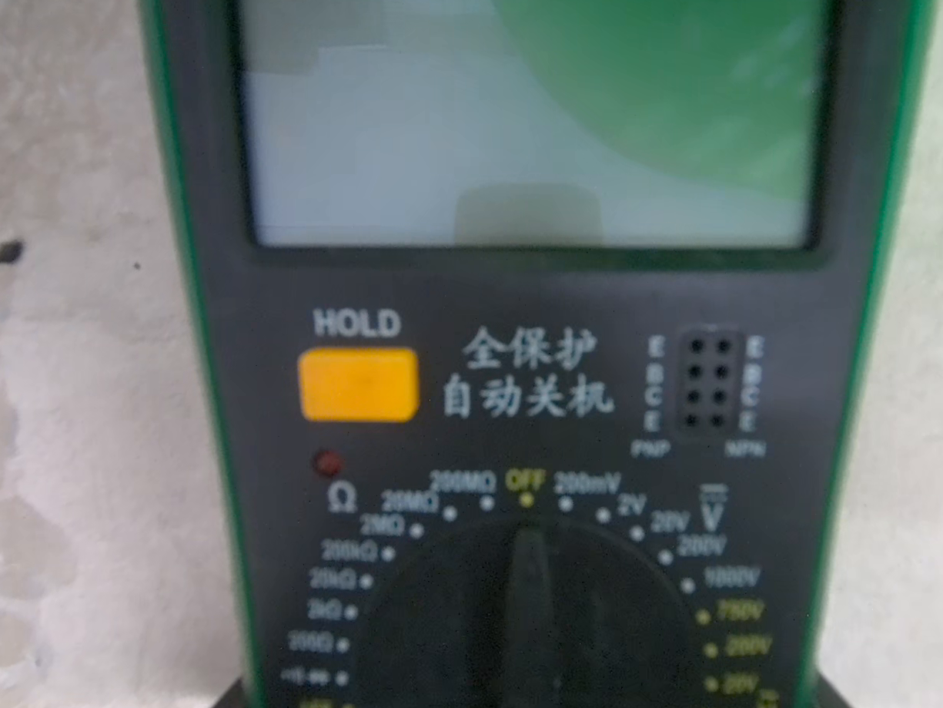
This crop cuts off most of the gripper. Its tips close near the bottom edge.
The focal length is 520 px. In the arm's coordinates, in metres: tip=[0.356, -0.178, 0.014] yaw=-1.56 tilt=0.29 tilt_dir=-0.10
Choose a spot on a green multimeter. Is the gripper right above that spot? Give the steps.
Green multimeter: pixel (534, 156)
Spot straight below the gripper: (528, 668)
Gap right in the picture ≈ 0.000 m
Gap up in the picture ≈ 0.079 m
Picture right, in the arm's axes = (cos(yaw), sin(yaw)) = (cos(-1.56), sin(-1.56)) = (0.011, -1.000)
Picture up, in the arm's axes = (-sin(yaw), cos(yaw)) = (1.000, 0.011)
Move = gap right × picture right + gap up × picture up = 0.000 × (0.011, -1.000) + 0.079 × (1.000, 0.011) = (0.079, 0.001) m
Goal = tip + move = (0.356, -0.178) + (0.079, 0.001) = (0.435, -0.177) m
Distance to move = √(0.079² + 0.001²) = 0.079 m
Lined up (within 0.02 m)? 0.079 ≥ 0.02, so no
